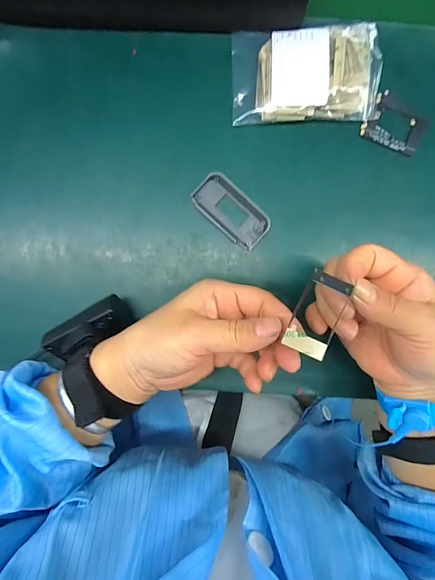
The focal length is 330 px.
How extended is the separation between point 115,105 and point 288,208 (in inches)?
7.53

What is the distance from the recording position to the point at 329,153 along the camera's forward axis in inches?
12.25

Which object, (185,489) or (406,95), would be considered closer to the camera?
(185,489)

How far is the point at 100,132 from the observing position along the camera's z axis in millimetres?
312

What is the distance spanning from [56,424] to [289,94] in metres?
0.327

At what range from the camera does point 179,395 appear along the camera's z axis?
410mm

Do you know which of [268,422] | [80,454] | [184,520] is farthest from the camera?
[268,422]

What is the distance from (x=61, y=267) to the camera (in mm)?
316

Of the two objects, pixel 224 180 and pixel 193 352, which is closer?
pixel 193 352

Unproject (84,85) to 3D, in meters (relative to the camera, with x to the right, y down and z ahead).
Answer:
(-0.124, -0.191, 0.308)

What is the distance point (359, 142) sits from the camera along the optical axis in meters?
0.313

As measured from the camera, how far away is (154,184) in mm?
314

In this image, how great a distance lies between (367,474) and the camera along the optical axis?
11.56 inches

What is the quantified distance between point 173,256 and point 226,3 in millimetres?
227

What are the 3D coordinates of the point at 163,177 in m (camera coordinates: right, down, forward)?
(-0.051, -0.107, 0.314)

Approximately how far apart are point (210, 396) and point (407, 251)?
0.885ft

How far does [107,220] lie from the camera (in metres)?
0.316

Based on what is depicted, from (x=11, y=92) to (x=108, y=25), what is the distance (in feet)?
0.358

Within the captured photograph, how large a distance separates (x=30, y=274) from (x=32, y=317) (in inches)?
1.61

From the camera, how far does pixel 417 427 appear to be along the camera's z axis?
0.792ft

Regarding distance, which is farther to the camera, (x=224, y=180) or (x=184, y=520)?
(x=224, y=180)

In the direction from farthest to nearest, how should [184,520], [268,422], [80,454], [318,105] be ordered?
[268,422] → [318,105] → [80,454] → [184,520]

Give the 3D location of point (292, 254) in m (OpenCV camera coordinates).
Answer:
(0.073, -0.035, 0.323)
